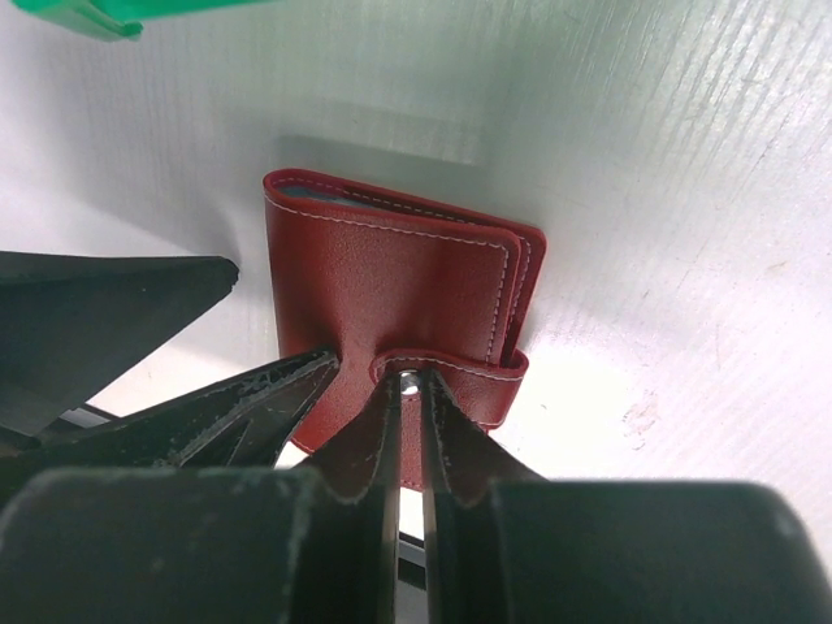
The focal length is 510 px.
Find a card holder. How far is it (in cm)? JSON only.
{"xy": [399, 280], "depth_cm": 13.7}
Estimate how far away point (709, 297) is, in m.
0.13
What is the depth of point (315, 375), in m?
0.14
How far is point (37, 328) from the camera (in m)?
0.13
